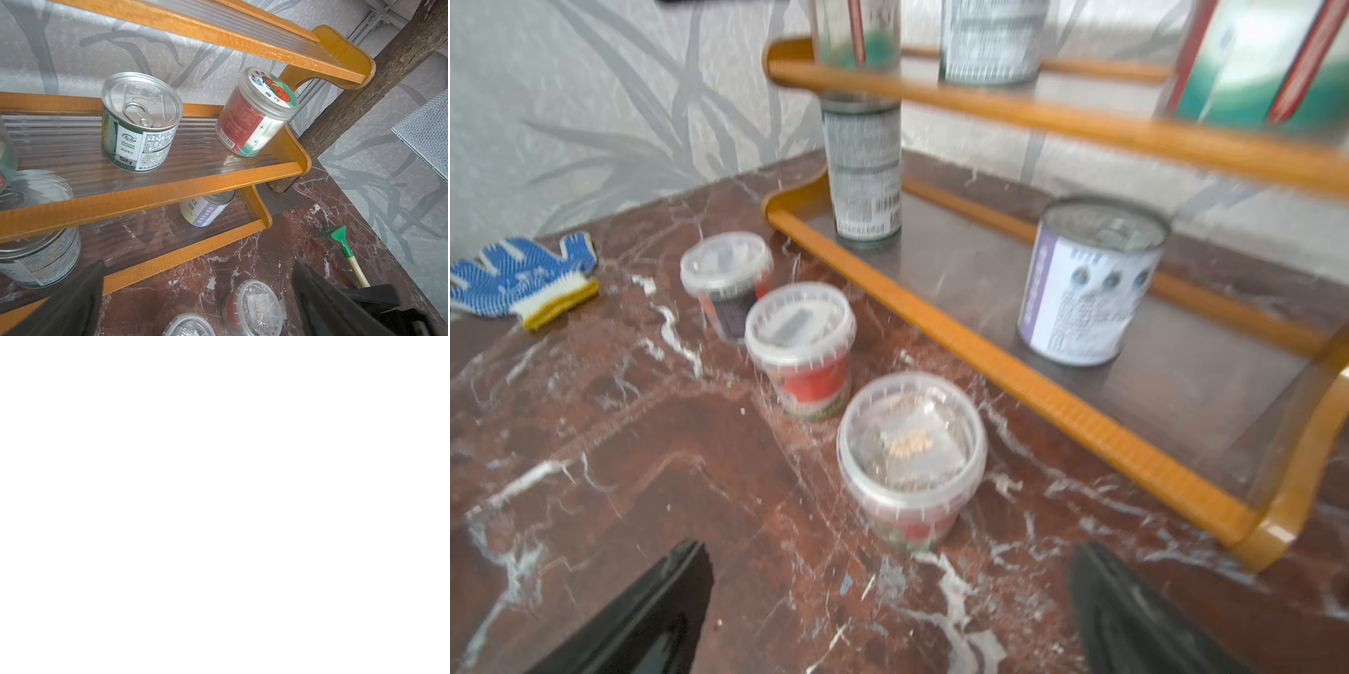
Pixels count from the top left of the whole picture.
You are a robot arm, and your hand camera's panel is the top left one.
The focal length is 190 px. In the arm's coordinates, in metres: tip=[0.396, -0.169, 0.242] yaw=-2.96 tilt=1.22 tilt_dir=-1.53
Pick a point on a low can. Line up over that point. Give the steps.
Low can: at (34, 260)
Where the gripper would land: (134, 317)
Gap right in the picture ≈ -0.103 m
Gap up in the picture ≈ 0.024 m
Picture right, in the arm's axes = (cos(yaw), sin(yaw)) = (cos(-2.96), sin(-2.96)) = (-0.984, -0.181)
Picture up, in the arm's axes = (-sin(yaw), cos(yaw)) = (0.181, -0.984)
Move = gap right · picture right + gap up · picture up = -0.103 · (-0.984, -0.181) + 0.024 · (0.181, -0.984) = (0.106, -0.005) m
Target = tip + move = (0.396, -0.169) + (0.106, -0.005) = (0.502, -0.174) m
Length of the move = √(0.106² + (-0.005)²) = 0.106 m
Lined up before moving (within 0.02 m)? 0.106 ≥ 0.02, so no
